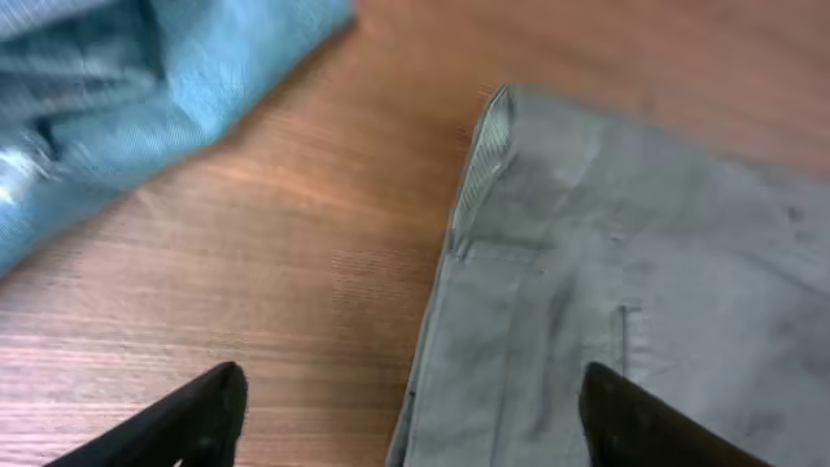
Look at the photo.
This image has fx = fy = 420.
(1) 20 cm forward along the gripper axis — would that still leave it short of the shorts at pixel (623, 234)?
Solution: No
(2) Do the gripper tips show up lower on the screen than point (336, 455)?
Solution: No
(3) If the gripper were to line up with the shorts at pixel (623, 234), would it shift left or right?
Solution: Right
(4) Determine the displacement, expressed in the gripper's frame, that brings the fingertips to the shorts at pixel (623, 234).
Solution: Right 11.3 cm, then down 2.8 cm, then forward 13.5 cm
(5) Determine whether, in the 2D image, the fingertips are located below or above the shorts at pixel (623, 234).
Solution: Below
